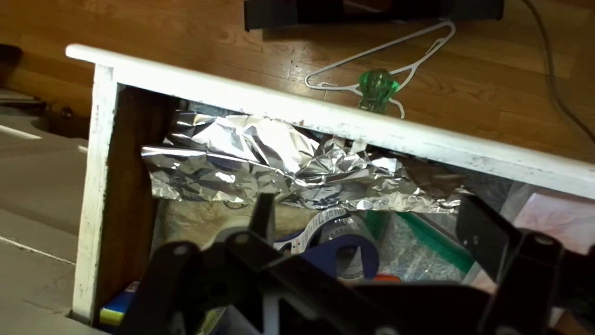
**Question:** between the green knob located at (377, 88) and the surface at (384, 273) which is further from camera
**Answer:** The surface at (384, 273).

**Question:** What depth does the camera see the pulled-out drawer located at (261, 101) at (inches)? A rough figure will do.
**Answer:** 10 in.

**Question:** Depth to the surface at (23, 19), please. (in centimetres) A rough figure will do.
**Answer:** 113 cm.

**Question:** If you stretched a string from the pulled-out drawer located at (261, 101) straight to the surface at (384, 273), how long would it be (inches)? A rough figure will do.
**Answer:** 8 in.

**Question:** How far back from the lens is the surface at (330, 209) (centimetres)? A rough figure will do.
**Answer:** 31 cm.

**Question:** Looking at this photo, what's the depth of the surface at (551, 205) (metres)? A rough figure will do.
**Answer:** 0.25 m.

